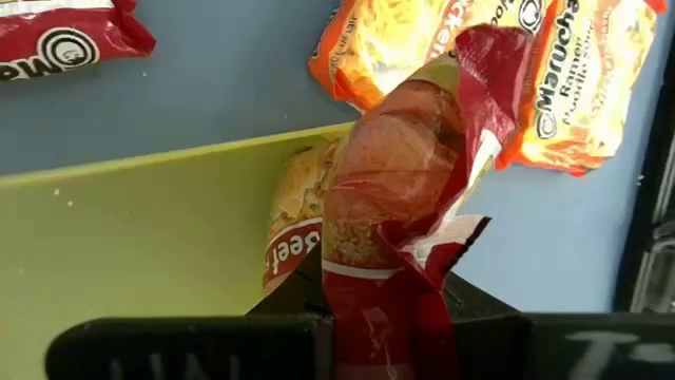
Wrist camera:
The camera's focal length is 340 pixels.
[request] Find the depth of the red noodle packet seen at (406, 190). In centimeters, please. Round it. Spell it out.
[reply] seven centimetres
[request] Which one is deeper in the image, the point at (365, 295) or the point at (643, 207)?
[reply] the point at (643, 207)
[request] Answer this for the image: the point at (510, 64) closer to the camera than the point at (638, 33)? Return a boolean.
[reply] true
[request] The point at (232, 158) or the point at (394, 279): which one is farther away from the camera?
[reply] the point at (232, 158)
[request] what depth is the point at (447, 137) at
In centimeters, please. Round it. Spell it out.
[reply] seven centimetres
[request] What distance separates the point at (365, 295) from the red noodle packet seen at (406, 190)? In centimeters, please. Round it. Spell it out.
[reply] two centimetres
